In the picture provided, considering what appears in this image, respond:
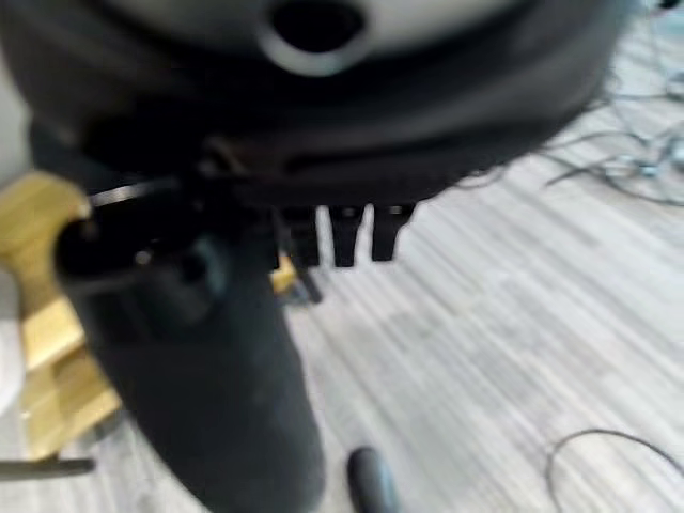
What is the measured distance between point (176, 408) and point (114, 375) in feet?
0.050

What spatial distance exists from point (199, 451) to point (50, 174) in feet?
0.234

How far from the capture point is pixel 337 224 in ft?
0.339

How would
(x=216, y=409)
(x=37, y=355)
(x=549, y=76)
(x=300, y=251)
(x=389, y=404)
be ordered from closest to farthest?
(x=549, y=76) < (x=216, y=409) < (x=300, y=251) < (x=37, y=355) < (x=389, y=404)

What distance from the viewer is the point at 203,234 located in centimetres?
6.2

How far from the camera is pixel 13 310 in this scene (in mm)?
420

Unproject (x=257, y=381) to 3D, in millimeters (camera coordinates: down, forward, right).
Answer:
(27, 78, -20)

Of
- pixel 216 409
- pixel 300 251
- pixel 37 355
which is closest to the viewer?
pixel 216 409

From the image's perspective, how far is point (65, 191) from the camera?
468mm

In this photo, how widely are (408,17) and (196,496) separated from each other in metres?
0.121

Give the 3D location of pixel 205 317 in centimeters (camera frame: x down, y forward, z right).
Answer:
(1.0, 6.4, -2.7)

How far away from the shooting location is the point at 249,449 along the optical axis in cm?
8.5

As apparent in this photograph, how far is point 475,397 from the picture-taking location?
0.521 meters

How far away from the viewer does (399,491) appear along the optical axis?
1.591 ft

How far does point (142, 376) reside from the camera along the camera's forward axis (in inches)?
2.66

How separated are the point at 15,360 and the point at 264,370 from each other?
1.646 ft

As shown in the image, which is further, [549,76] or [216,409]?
[216,409]

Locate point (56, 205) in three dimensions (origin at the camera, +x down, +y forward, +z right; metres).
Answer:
(-0.097, 0.472, -0.420)

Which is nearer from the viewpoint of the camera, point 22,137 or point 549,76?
point 549,76

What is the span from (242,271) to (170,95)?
3.5cm

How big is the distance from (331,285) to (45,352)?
45.1cm

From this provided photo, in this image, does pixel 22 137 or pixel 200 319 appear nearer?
pixel 200 319

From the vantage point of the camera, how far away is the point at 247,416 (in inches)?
3.15
